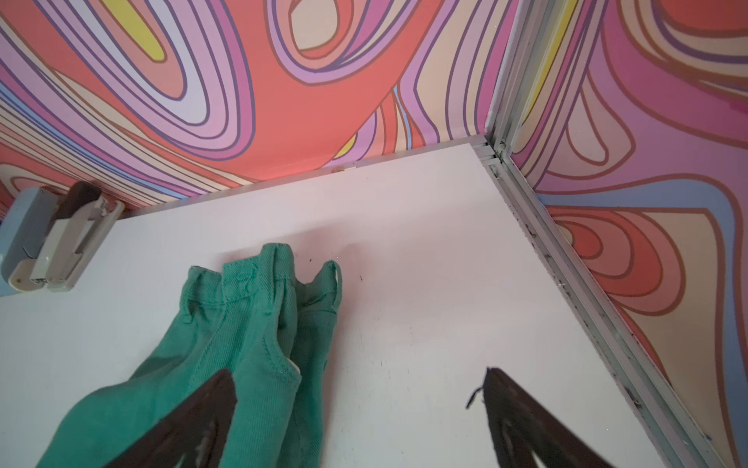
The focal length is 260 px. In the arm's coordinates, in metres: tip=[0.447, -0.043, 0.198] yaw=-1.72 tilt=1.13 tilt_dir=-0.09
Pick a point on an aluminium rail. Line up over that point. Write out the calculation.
Aluminium rail: pixel (567, 263)
Spot straight below the gripper: (387, 425)
Error right in the image ≈ 0.229 m
Error up in the image ≈ 0.155 m
Image right, in the arm's axes = (cos(yaw), sin(yaw)) = (cos(-1.72), sin(-1.72)) = (-0.149, -0.989)
Image up, in the arm's axes = (-sin(yaw), cos(yaw)) = (0.989, -0.149)
Move = error right × image right + error up × image up = 0.229 × (-0.149, -0.989) + 0.155 × (0.989, -0.149) = (0.119, -0.250) m
Goal = tip + move = (0.447, -0.043) + (0.119, -0.250) = (0.566, -0.293) m
Distance to move = √(0.119² + (-0.250)²) = 0.277 m
Lined up before the move (within 0.02 m)? 0.277 ≥ 0.02, so no
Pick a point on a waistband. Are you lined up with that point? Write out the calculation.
Waistband: pixel (240, 288)
Spot straight below the gripper: (387, 425)
Error right in the image ≈ -0.132 m
Error up in the image ≈ 0.097 m
Image right, in the arm's axes = (cos(yaw), sin(yaw)) = (cos(-1.72), sin(-1.72)) = (-0.149, -0.989)
Image up, in the arm's axes = (-sin(yaw), cos(yaw)) = (0.989, -0.149)
Move = error right × image right + error up × image up = -0.132 × (-0.149, -0.989) + 0.097 × (0.989, -0.149) = (0.116, 0.116) m
Goal = tip + move = (0.447, -0.043) + (0.116, 0.116) = (0.563, 0.073) m
Distance to move = √(0.116² + 0.116²) = 0.164 m
Lined up (within 0.02 m)? 0.164 ≥ 0.02, so no
